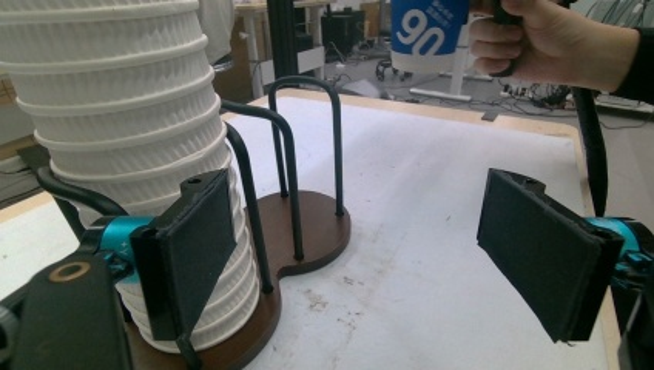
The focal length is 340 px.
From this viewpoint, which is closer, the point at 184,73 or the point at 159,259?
the point at 159,259

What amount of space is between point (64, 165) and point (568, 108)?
283.0cm

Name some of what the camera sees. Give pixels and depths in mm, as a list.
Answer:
- paper cup [429,36]: 292 mm

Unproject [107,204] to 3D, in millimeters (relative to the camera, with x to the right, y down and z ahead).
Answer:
(-86, 8, 130)

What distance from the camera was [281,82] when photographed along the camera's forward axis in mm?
280

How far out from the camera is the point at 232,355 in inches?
7.67

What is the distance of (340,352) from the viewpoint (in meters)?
0.207

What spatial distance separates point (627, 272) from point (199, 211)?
9.3 centimetres

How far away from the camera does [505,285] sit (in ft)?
0.810

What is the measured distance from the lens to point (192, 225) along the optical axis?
3.01 inches

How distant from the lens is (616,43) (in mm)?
319

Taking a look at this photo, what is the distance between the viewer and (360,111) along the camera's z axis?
0.586 m

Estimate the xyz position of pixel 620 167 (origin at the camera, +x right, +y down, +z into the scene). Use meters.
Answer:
(1.590, -0.095, 1.799)

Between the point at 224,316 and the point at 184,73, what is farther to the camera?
the point at 224,316

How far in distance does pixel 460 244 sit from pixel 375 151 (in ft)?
0.634

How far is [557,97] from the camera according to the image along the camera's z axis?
7.567ft

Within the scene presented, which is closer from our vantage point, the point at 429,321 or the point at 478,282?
the point at 429,321

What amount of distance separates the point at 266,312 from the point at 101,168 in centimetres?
13.6
